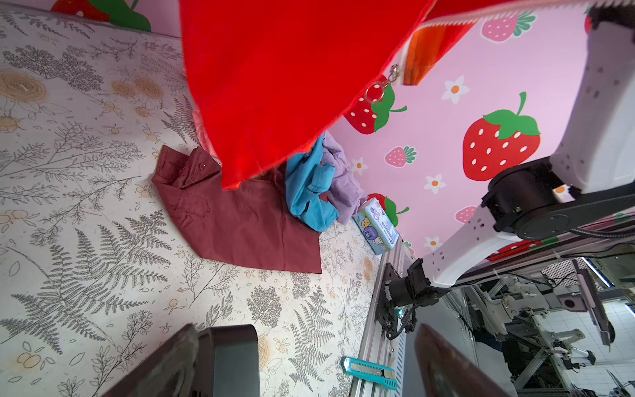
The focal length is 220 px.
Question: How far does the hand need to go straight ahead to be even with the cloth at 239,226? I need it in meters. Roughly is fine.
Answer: 0.25

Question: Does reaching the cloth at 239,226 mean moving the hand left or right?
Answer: left

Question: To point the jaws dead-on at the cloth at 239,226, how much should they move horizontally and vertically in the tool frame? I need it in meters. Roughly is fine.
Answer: left by 0.11, down by 0.11

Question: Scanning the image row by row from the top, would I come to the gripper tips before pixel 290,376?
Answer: yes

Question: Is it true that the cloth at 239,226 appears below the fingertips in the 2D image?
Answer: no

